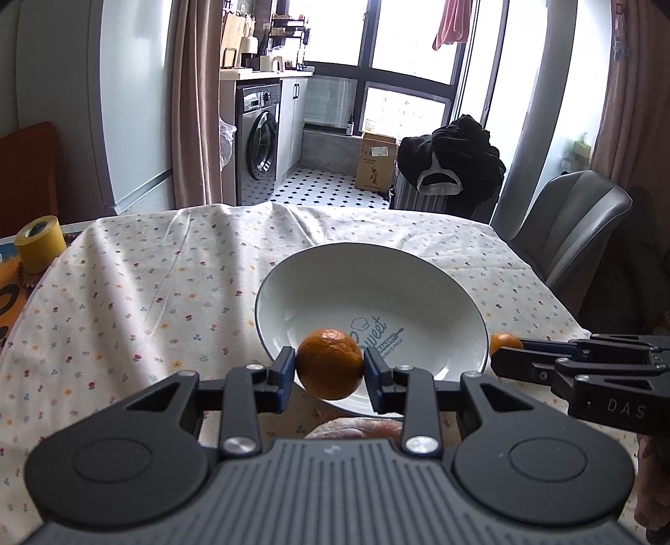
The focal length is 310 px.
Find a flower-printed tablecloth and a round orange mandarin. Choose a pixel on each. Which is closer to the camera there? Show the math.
Flower-printed tablecloth: pixel (138, 302), depth ≈ 28.2 cm
Round orange mandarin: pixel (329, 362), depth ≈ 13.8 cm
Comparison: 13.8 < 28.2
Closer: round orange mandarin
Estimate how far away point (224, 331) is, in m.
0.271
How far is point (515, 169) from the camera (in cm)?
109.9
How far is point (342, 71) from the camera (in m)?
2.303
